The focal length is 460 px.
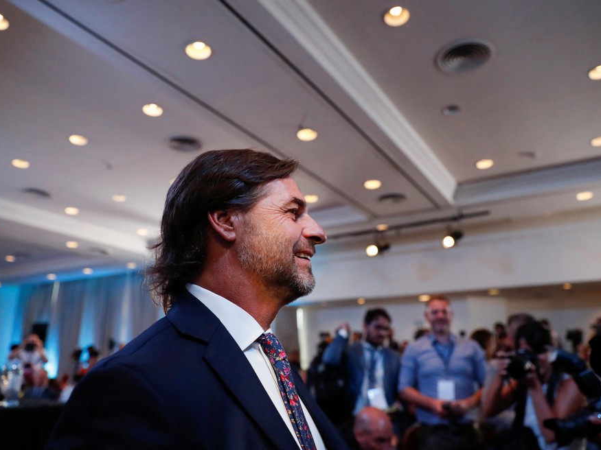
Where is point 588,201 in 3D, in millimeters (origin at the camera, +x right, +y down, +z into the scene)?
(3696, -304, 5876)

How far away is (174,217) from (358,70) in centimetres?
278

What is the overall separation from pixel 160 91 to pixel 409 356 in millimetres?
2920

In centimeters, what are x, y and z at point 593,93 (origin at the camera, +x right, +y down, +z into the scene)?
(245, -110, 383)

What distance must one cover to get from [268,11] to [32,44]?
5.87 ft

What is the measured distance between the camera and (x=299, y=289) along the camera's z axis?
3.33 feet

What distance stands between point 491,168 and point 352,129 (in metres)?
2.30

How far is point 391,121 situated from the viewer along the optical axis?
4114 millimetres

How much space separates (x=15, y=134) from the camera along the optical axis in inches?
176

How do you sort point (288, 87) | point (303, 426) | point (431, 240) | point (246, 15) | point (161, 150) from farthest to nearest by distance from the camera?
point (431, 240) > point (161, 150) > point (288, 87) > point (246, 15) > point (303, 426)

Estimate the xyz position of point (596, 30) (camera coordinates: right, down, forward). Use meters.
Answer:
(1.99, -1.31, 3.08)

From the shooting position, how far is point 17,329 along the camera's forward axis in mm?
12606

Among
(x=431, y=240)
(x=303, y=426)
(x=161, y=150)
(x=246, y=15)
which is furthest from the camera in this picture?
(x=431, y=240)

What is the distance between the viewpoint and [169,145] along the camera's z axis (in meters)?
4.64

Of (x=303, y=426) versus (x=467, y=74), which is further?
(x=467, y=74)

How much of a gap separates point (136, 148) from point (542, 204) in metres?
5.00

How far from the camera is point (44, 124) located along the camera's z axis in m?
4.28

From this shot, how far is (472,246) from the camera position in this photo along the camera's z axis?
23.5 ft

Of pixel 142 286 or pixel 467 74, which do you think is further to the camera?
pixel 467 74

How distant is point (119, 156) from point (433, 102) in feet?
10.8

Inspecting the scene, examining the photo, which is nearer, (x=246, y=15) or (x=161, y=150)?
(x=246, y=15)

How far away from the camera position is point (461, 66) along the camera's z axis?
3458 millimetres

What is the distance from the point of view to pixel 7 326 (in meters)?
12.7
